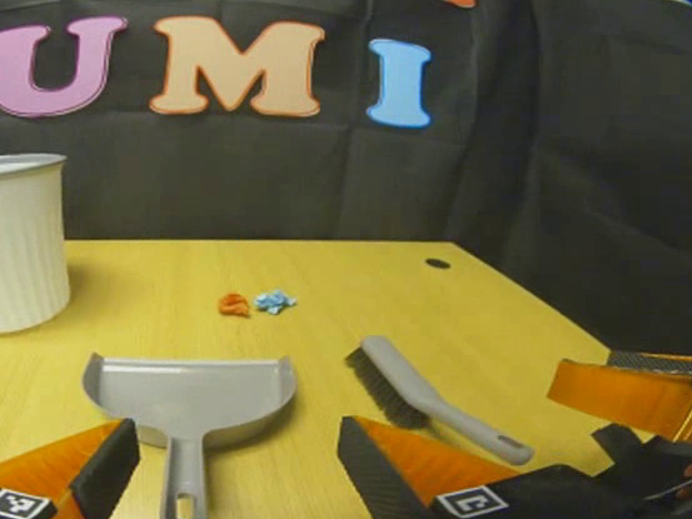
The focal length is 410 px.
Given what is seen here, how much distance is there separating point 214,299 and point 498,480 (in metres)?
0.510

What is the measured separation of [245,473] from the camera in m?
0.257

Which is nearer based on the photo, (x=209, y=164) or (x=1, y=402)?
(x=1, y=402)

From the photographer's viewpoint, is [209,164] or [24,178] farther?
[209,164]

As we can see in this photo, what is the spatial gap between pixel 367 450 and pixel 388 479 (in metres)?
0.023

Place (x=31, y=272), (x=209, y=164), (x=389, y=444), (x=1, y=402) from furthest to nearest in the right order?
(x=209, y=164) → (x=31, y=272) → (x=1, y=402) → (x=389, y=444)

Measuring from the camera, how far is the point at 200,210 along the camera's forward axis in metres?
0.727

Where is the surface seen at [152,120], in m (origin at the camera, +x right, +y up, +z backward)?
(-0.336, 0.295, -0.625)

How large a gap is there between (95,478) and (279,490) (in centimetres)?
20.6

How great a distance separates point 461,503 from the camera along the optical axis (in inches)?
3.00

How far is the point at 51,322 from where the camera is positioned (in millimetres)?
390

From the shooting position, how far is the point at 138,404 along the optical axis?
0.295 m

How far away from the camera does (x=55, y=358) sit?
32.8 centimetres

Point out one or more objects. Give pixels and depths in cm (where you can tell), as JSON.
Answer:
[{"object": "grey dustpan", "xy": [187, 404]}, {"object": "small grey broom", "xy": [427, 402], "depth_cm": 31.5}]

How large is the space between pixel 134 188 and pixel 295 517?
2.202 feet

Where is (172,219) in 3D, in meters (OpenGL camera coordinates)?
(-0.330, 0.090, -0.711)

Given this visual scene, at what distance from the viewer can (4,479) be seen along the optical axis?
6.0 cm

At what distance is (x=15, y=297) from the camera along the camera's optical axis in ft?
1.093
